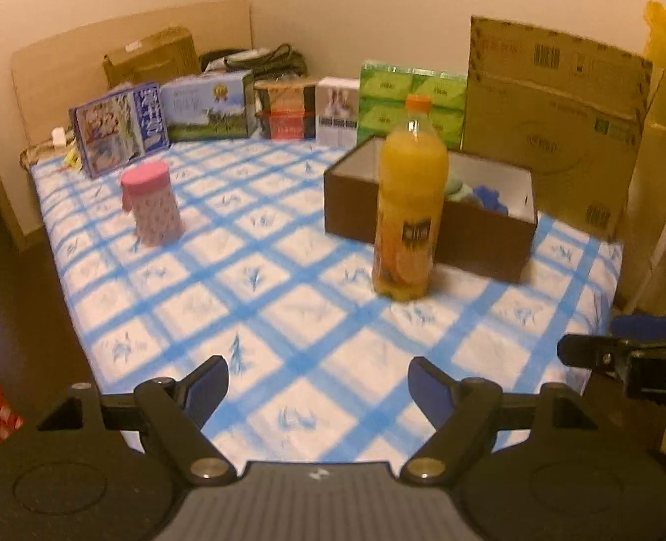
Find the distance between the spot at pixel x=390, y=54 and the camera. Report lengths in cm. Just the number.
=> 136.6
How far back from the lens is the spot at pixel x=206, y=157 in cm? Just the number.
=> 97.4
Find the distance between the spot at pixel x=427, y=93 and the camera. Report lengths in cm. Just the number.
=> 78.8
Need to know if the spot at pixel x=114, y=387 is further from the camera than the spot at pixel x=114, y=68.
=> no
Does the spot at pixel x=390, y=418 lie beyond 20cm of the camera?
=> yes
